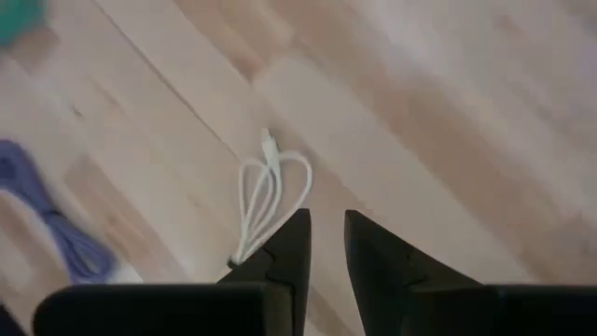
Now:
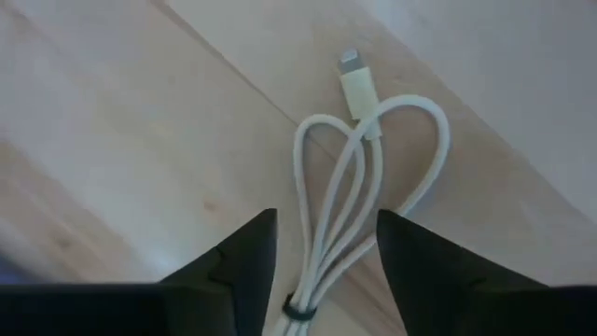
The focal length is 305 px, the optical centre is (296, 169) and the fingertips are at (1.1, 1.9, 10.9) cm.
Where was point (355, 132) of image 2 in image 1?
[267, 167]
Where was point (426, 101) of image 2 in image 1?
[302, 158]
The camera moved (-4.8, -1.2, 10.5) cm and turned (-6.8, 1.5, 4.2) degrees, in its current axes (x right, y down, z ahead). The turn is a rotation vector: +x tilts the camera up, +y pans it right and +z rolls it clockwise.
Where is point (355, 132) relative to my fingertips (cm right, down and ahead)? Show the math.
Match in image 1: (267, 167)
Lens distortion: small
Without the rotation = (267, 167) rotated by (6.8, -1.5, -4.2) degrees = (257, 133)
Disparity in x = 257 - 355 = -98 px
Pixels from centre = 257 - 296 = -39 px
Depth = (focal length * move right - pixels from centre * move ahead) / disparity = (305 * (-4.8) - (-39) * 10.5) / (-98) = (-1464 - (-409.5)) / (-98) = -1054.5 / (-98) = 10.8 cm
Right of the camera = (x - centre x) * depth / focal length = (355 - 296) * 10.8 / 305 = 2.1 cm
Down from the camera = (y - centre y) * depth / focal length = (132 - 169) * 10.8 / 305 = -1.3 cm
Offset = (right, down, depth) - fingertips = (2.1, -1.3, 10.8) - (1.1, 1.9, 10.9) = (1.0, -3.2, -0.1) cm
Between the fingers? no
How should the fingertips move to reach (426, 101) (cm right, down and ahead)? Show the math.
Match in image 1: (302, 158)
Lens distortion: small
Without the rotation = (302, 158) rotated by (6.8, -1.5, -4.2) degrees = (292, 121)
Disparity in x = 292 - 426 = -134 px
Pixels from centre = 292 - 296 = -4 px
Depth = (focal length * move right - pixels from centre * move ahead) / disparity = (305 * (-4.8) - (-4) * 10.5) / (-134) = (-1464 - (-42)) / (-134) = -1422 / (-134) = 10.6 cm
Right of the camera = (x - centre x) * depth / focal length = (426 - 296) * 10.6 / 305 = 4.5 cm
Down from the camera = (y - centre y) * depth / focal length = (101 - 169) * 10.6 / 305 = -2.4 cm
Offset = (right, down, depth) - fingertips = (4.5, -2.4, 10.6) - (1.1, 1.9, 10.9) = (3.4, -4.3, -0.3) cm
Between the fingers? no
